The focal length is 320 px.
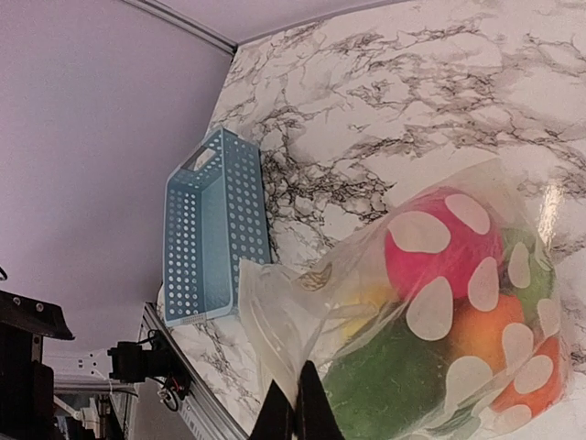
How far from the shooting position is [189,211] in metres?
0.62

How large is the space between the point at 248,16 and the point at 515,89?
0.56 m

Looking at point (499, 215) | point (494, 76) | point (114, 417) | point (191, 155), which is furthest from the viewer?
point (114, 417)

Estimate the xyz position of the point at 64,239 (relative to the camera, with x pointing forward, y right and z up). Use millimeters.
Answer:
(621, -522, -52)

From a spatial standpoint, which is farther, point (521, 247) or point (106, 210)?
point (106, 210)

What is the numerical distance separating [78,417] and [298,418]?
163.9cm

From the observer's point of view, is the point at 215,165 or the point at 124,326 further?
the point at 124,326

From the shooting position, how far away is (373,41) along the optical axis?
1.298ft

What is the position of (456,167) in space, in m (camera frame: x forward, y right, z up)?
(0.287, 0.174, 0.051)

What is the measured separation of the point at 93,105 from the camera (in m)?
0.60

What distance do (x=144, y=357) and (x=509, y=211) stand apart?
673 millimetres

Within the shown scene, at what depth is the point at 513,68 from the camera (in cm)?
24.8

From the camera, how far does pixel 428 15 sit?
33.3 cm

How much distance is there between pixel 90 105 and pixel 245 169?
437 millimetres

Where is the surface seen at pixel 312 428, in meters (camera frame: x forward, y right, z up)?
(0.061, 0.006, -0.048)

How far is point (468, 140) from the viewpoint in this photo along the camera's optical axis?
0.920ft

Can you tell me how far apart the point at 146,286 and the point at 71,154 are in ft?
1.30

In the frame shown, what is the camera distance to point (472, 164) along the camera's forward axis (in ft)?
0.90

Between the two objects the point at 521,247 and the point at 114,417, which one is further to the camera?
the point at 114,417

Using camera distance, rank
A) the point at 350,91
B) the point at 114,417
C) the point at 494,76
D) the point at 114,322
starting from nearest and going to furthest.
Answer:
the point at 494,76
the point at 350,91
the point at 114,322
the point at 114,417

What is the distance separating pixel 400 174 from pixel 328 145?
12.4 centimetres

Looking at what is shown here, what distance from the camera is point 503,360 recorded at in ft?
0.59

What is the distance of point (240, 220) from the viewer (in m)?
0.44
